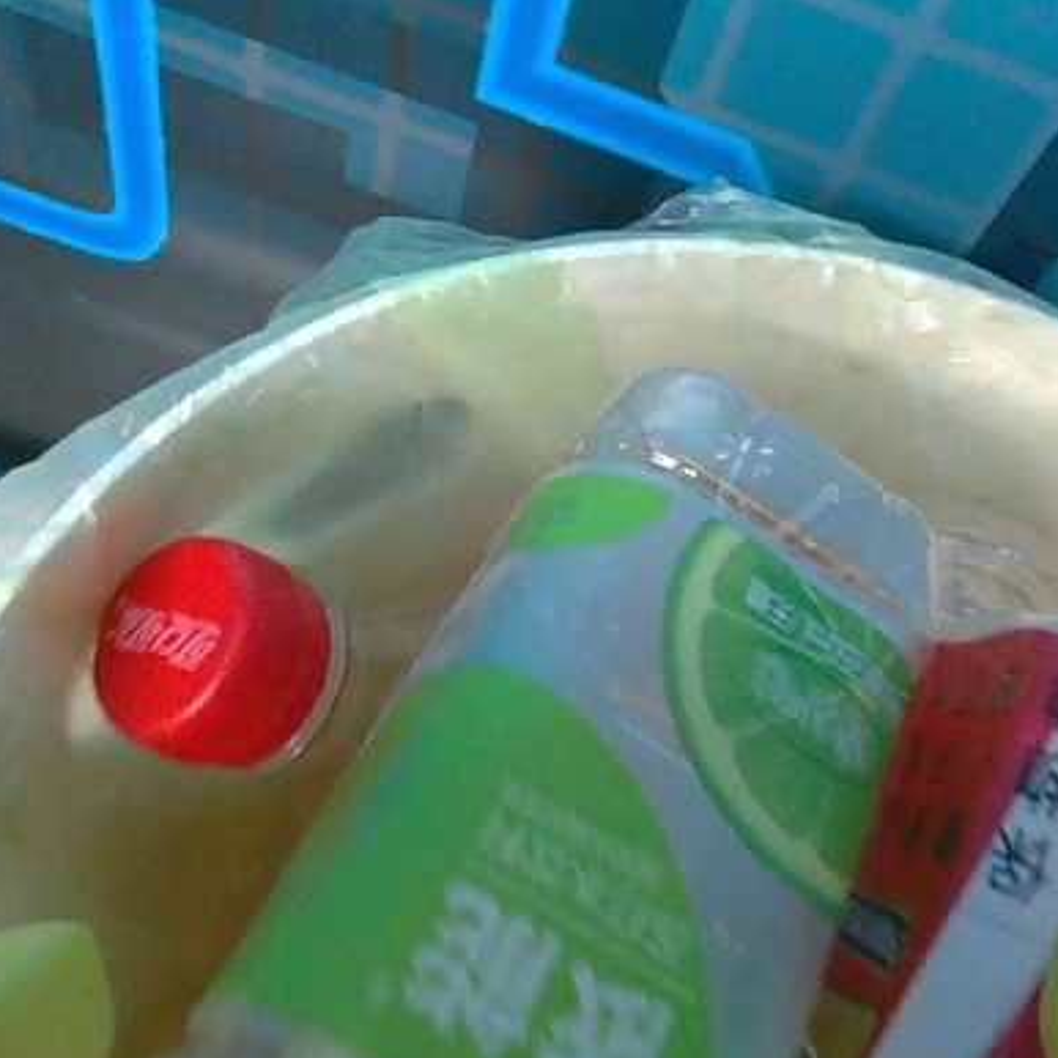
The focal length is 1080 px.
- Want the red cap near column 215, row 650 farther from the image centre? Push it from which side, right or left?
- right
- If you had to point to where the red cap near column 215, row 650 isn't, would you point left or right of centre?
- right
